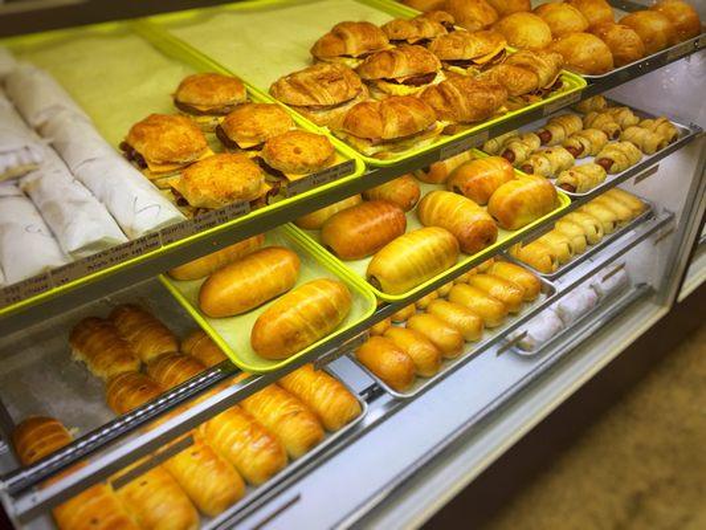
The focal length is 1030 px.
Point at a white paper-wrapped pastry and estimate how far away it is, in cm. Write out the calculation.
Location: (109, 176)
Endpoints: (50, 118), (162, 227)
Apparent size = sqrt((162 - 50)^2 + (227 - 118)^2) = 156 px
True size ≈ 16.7 cm
Distance from the camera = focal length * true size / apparent size = 1030 * 16.7 / 156 = 110.3 cm
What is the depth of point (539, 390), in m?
1.675
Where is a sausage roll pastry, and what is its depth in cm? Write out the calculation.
Location: (301, 318)
Endpoints: (253, 349), (347, 288)
Apparent size = sqrt((347 - 253)^2 + (349 - 288)^2) = 112 px
True size ≈ 13.1 cm
Distance from the camera = focal length * true size / apparent size = 1030 * 13.1 / 112 = 120.5 cm
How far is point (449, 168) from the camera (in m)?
1.536
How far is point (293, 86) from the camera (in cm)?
128.2
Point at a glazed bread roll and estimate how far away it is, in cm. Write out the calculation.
Location: (249, 282)
Endpoints: (199, 306), (298, 257)
Apparent size = sqrt((298 - 199)^2 + (306 - 257)^2) = 110 px
True size ≈ 13.4 cm
Distance from the camera = focal length * true size / apparent size = 1030 * 13.4 / 110 = 125.5 cm
